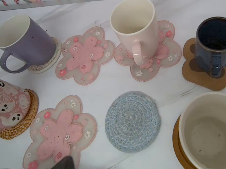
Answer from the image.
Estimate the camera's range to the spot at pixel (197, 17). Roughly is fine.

33 cm

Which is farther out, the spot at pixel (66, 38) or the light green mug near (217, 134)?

the spot at pixel (66, 38)

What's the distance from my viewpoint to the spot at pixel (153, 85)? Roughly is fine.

32 cm

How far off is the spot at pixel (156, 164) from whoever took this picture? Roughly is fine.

27 cm

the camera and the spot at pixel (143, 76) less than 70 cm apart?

yes

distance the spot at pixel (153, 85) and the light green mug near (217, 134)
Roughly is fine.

14 cm

